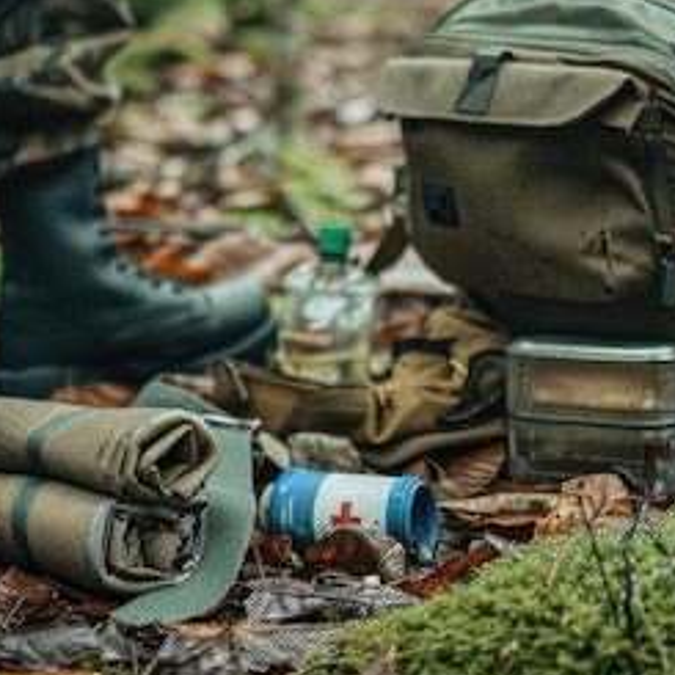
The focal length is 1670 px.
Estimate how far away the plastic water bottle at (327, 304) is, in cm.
395.3
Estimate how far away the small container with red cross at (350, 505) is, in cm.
274.0
